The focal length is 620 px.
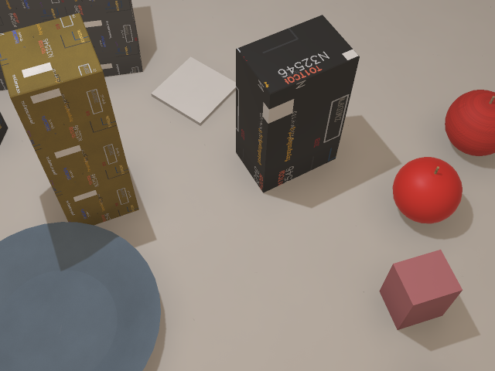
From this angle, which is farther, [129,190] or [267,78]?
[129,190]

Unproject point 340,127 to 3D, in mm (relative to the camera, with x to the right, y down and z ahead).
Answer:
(98, -60, 651)

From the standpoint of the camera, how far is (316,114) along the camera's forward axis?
0.605 m

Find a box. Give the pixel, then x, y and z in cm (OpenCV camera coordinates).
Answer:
(292, 100), at (4.1, -7.7, 56.4)

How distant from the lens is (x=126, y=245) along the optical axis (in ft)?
2.013

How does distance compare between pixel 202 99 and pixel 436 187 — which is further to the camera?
pixel 202 99

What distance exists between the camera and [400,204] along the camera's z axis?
635mm

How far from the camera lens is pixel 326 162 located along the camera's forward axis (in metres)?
0.697

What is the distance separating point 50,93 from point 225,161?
25.8 cm

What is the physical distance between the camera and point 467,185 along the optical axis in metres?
0.687

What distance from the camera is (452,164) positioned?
2.301 ft

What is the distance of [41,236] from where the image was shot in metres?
0.622

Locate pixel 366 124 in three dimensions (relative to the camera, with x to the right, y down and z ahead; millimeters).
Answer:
(139, -72, 730)

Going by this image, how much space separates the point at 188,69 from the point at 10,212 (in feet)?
0.882

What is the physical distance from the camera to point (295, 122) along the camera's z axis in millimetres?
597

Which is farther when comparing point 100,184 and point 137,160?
point 137,160

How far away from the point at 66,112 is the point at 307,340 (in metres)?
0.302

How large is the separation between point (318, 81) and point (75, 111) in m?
0.214
